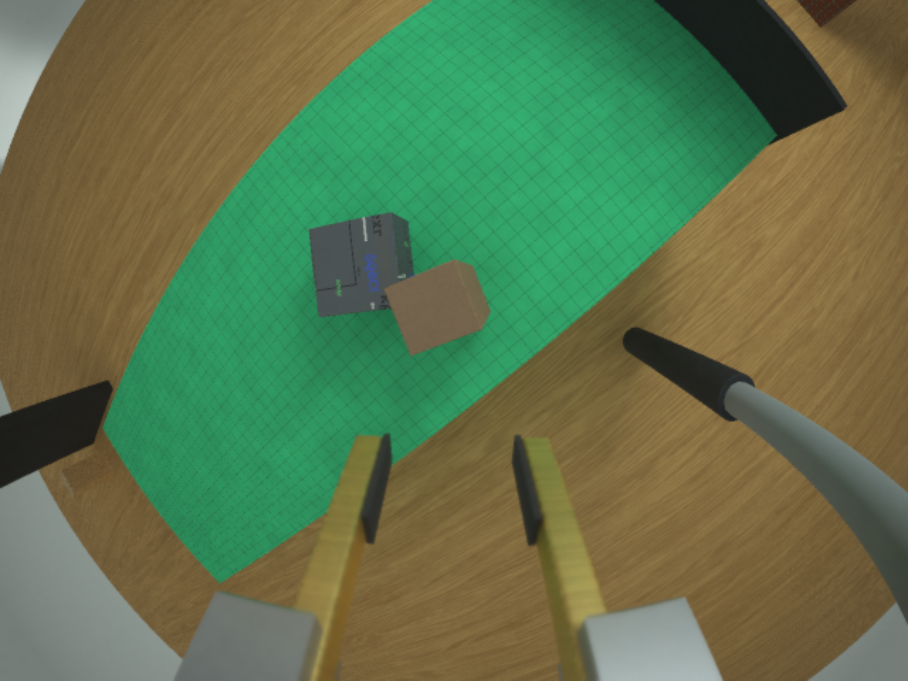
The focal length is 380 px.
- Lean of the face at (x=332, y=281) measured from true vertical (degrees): 90 deg
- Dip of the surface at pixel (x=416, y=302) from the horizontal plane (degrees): 0 deg
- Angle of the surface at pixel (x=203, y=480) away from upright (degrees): 90 deg
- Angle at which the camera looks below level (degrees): 78 deg
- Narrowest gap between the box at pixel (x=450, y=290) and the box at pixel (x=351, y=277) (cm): 1.6cm
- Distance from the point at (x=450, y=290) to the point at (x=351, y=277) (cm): 20.2cm
